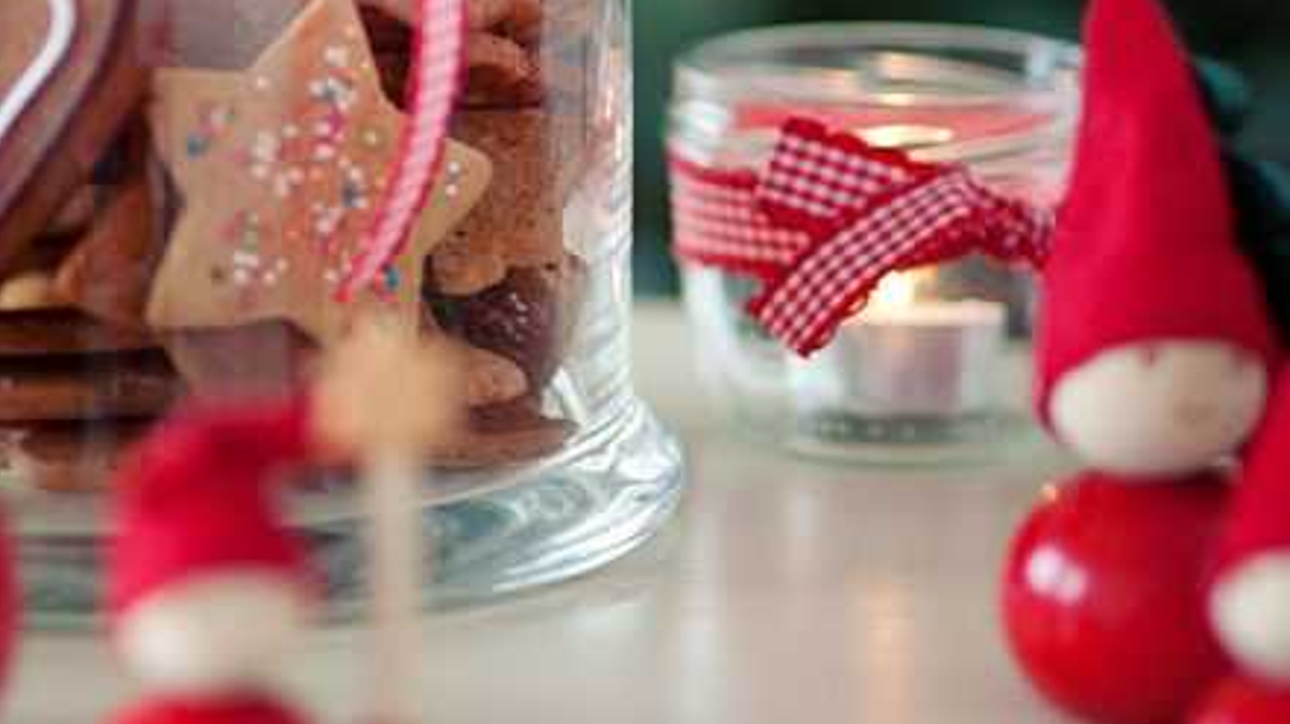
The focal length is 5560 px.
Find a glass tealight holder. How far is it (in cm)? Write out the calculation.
Location: (910, 318)
Edges: (875, 458), (892, 24)
Size in the image = √((892 - 875)² + (458 - 24)²) = 434 px
Real size ≈ 8.4 cm
Depth = focal length × real size / size in the image = 5560 × 8.4 / 434 = 107.6 cm
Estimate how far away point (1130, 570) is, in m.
0.888
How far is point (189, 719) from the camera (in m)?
0.819
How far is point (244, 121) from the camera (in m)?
0.950
